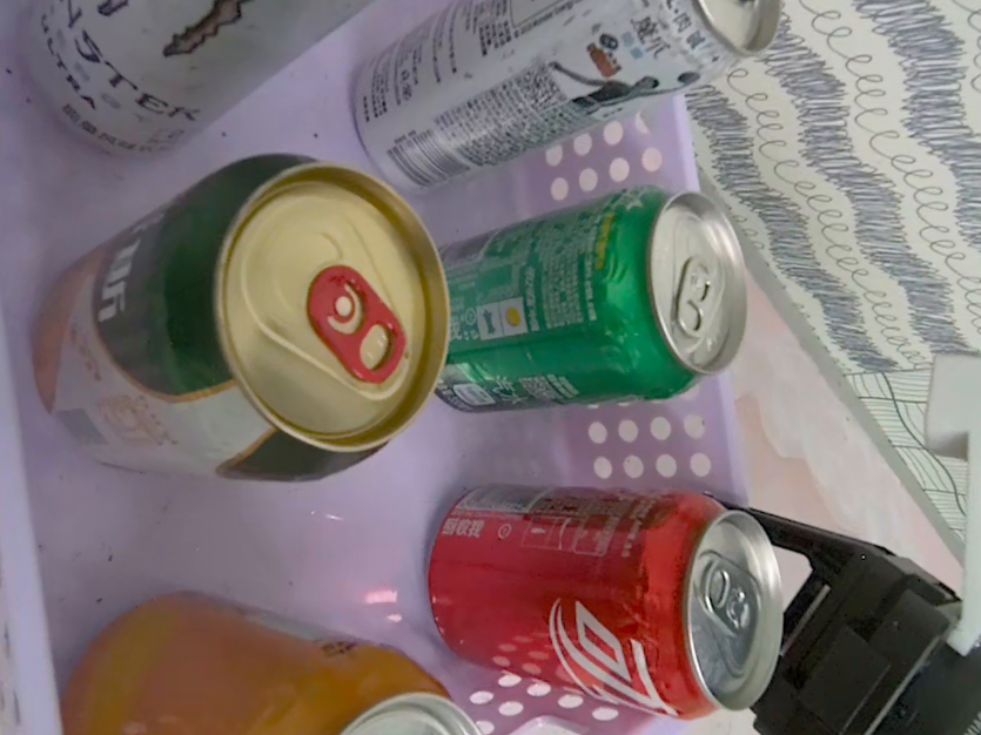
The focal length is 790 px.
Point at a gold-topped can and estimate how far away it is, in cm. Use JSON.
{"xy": [243, 337], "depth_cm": 14.6}
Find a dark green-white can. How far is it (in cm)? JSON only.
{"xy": [603, 292], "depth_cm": 24.0}
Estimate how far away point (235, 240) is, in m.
0.15
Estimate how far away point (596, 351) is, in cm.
24.7
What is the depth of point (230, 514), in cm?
26.0
